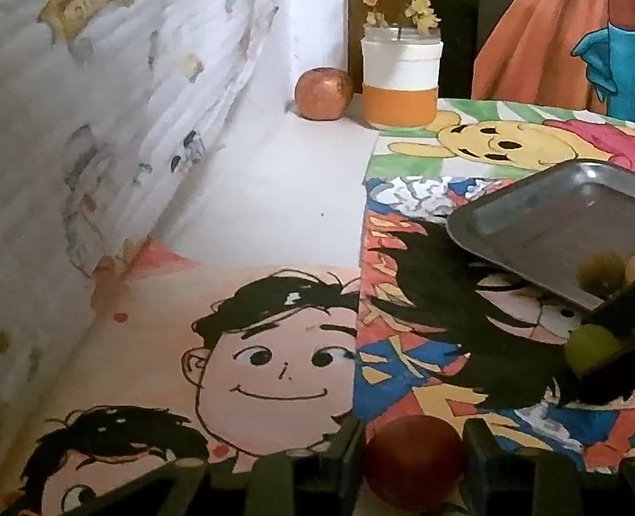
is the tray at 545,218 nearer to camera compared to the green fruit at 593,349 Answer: no
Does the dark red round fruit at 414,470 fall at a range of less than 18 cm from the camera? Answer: yes
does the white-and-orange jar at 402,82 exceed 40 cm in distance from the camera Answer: yes
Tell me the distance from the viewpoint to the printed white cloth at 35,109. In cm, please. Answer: 15.4 cm
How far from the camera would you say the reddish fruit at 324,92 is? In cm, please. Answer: 52.3 cm
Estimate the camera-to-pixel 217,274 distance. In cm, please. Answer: 28.3 cm
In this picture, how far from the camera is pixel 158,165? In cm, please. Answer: 26.4 cm
